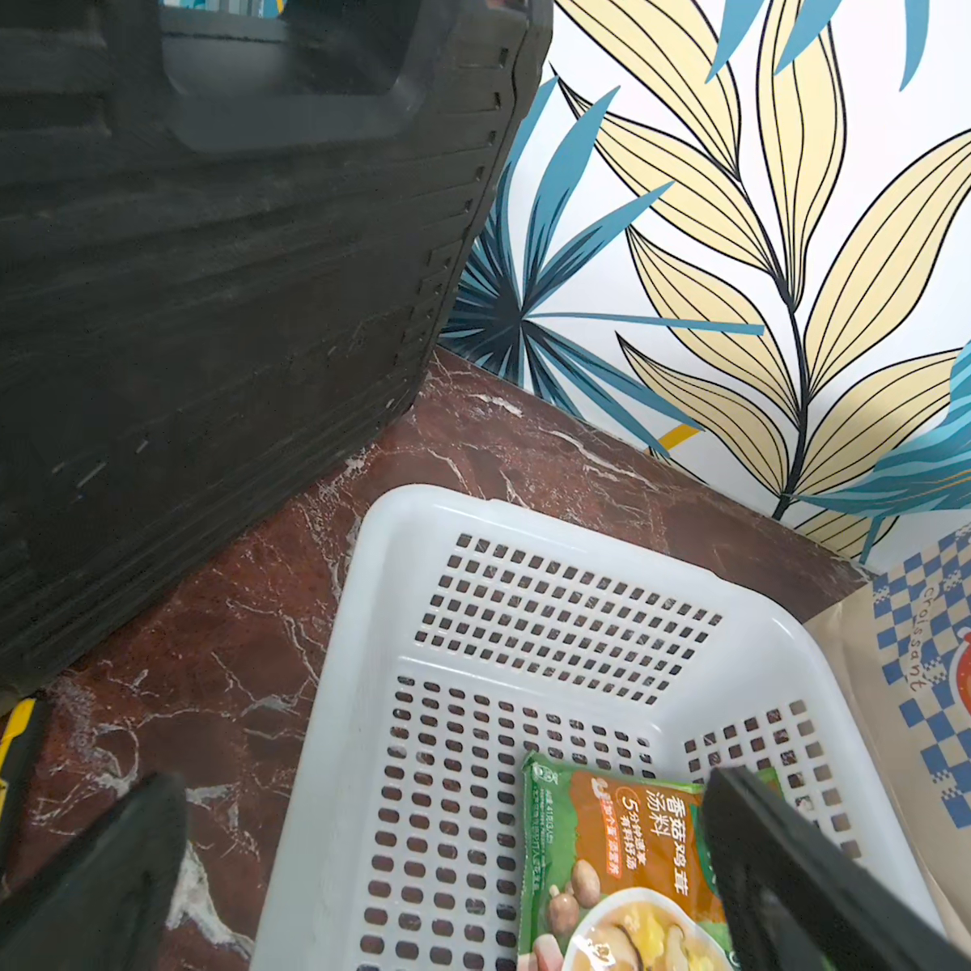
Where's the white basket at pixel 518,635 relative to the claw, left or right? right
What is the remaining forward travel for the fingers to reach the black case at pixel 69,248, in inches? 3.4 inches
What about the green packet, within 20 inches of the jaw tips? yes
